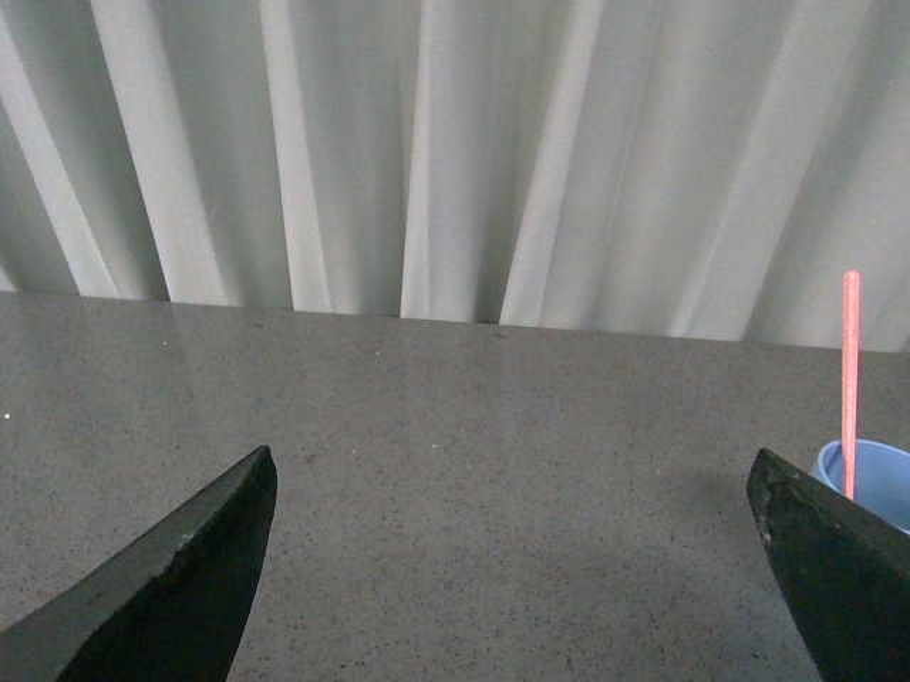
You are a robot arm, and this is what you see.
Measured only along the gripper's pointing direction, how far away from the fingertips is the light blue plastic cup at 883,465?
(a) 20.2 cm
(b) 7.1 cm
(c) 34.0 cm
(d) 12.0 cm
(a) 20.2 cm
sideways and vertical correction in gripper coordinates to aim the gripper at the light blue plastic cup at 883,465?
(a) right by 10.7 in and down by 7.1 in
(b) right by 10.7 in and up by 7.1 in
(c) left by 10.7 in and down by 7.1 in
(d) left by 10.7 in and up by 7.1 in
(a) right by 10.7 in and down by 7.1 in
